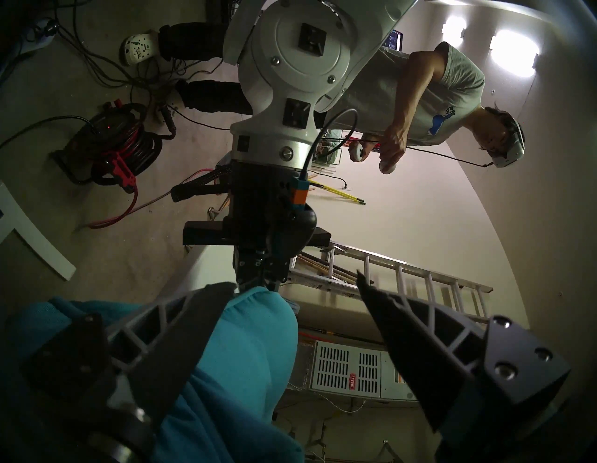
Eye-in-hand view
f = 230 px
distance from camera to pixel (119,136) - 0.64 m
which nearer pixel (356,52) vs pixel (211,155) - pixel (356,52)
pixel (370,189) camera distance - 2.86 m
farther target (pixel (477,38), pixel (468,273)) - pixel (477,38)
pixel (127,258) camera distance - 1.04 m
